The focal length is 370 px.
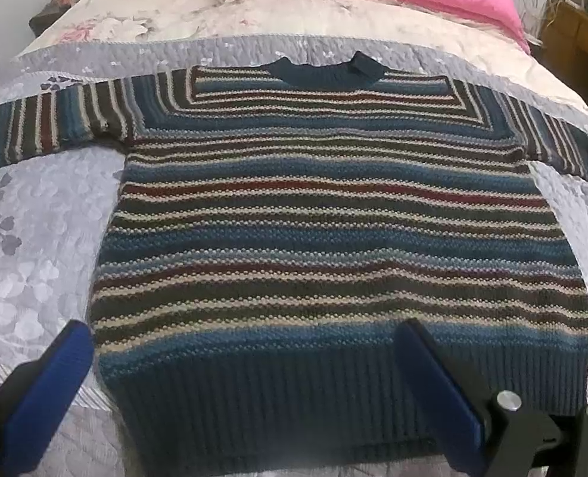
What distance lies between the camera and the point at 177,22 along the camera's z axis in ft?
2.187

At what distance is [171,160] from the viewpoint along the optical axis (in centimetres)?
39.6

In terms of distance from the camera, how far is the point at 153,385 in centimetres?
23.0

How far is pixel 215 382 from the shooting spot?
24.0cm

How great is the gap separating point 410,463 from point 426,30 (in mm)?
927

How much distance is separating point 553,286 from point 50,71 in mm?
795

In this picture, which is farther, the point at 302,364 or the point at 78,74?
the point at 78,74

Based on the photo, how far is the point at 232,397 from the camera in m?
0.237

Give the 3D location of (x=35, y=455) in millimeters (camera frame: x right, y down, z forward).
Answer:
(-61, 56, 62)

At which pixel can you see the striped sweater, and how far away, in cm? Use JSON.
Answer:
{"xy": [332, 215], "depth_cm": 35.6}

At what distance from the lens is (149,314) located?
26.2cm

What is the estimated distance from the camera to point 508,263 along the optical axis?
330 millimetres

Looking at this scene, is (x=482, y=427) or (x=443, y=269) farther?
(x=443, y=269)

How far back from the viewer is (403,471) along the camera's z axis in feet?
0.742

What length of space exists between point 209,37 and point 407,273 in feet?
1.891

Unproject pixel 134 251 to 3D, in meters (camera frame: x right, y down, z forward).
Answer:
(-0.138, 0.012, 0.300)

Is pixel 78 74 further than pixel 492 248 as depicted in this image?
Yes

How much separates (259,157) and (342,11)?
0.618 meters
